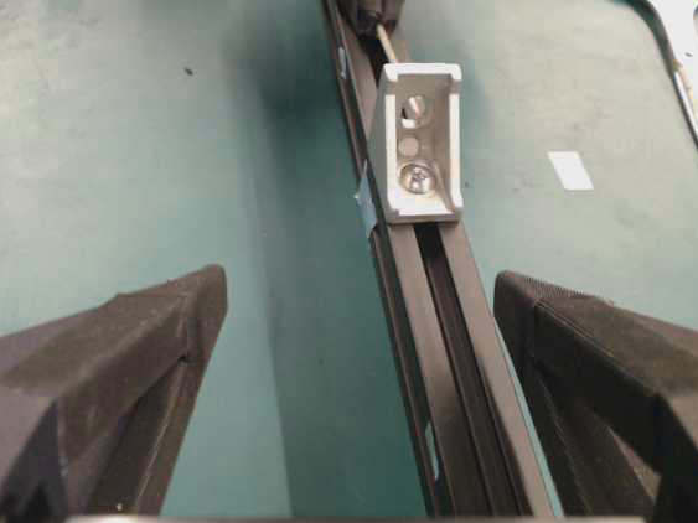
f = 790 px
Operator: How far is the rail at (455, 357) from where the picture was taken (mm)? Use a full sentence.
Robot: From the lens, the rail at (455, 357) is about 173 millimetres away.
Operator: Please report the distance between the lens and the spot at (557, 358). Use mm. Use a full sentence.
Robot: In camera coordinates, the spot at (557, 358) has a depth of 133 millimetres.
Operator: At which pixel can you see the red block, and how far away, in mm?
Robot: I don't see the red block anywhere in the frame.
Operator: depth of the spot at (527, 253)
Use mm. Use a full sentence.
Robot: The z-distance from the camera to the spot at (527, 253) is 240 millimetres.
